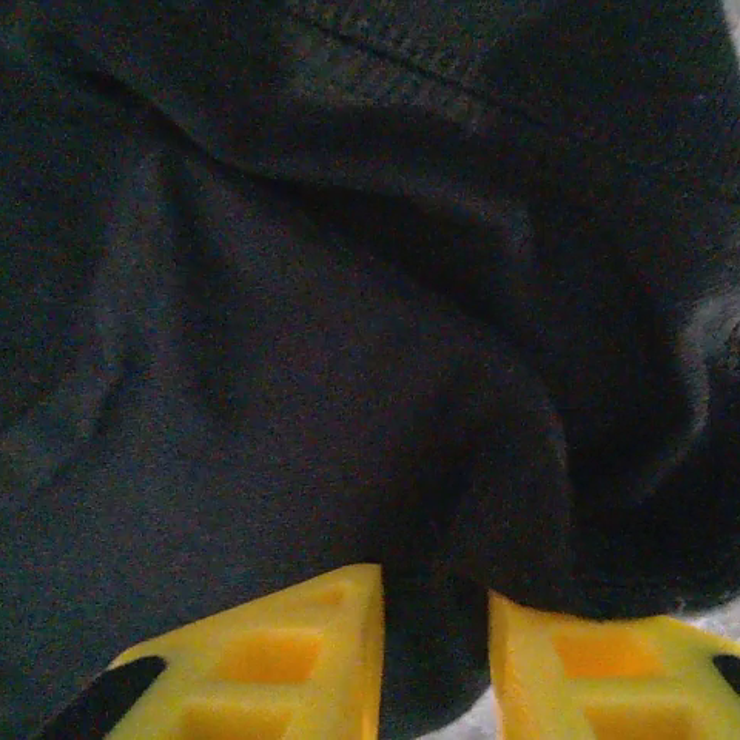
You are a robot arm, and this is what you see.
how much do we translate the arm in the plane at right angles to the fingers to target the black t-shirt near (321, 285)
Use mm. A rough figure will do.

18 millimeters to the left, then 42 millimeters up

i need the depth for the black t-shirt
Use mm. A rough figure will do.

94 millimeters

